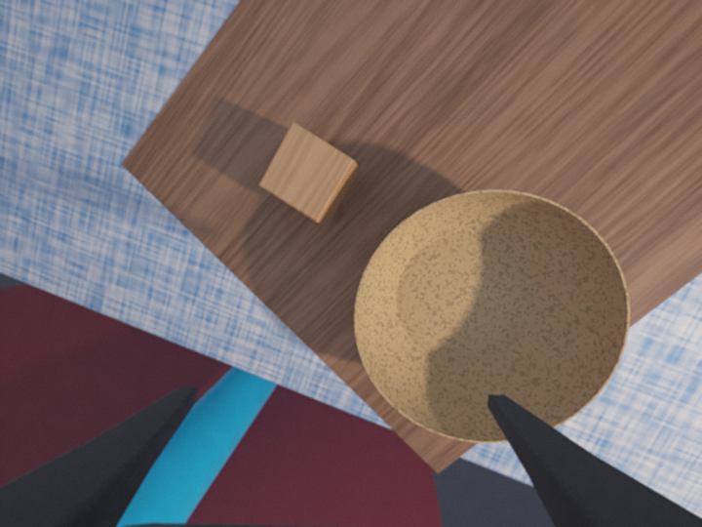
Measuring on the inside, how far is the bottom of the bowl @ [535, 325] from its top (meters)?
0.04
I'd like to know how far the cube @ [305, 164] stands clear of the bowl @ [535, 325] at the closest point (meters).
0.04
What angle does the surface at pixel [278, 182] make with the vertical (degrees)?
90
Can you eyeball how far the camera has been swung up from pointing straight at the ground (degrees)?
11
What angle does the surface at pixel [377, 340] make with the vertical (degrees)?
30
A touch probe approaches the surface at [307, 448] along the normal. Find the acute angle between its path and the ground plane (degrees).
0
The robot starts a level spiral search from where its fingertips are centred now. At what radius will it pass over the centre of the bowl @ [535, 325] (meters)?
0.06
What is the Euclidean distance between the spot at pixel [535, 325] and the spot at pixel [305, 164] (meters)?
0.17
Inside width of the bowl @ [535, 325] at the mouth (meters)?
0.13
